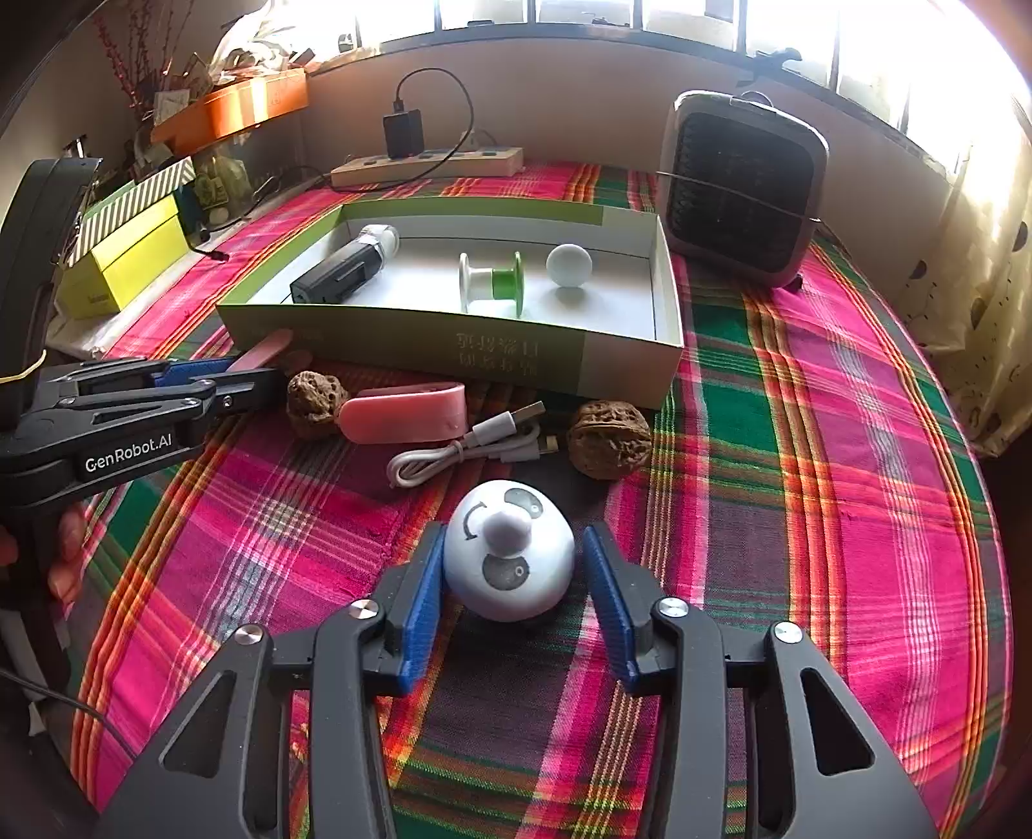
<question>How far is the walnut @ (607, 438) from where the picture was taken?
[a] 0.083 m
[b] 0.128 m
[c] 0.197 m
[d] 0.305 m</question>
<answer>b</answer>
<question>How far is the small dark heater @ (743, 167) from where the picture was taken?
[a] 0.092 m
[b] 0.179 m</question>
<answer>b</answer>
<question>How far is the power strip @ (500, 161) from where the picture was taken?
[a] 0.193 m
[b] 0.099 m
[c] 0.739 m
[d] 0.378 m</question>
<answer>d</answer>
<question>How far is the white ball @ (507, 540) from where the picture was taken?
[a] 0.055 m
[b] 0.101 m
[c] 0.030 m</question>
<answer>b</answer>
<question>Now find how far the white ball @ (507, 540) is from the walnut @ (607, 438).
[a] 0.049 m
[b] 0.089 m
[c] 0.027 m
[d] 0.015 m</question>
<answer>a</answer>
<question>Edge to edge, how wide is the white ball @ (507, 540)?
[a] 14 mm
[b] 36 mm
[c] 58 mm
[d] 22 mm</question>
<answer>b</answer>
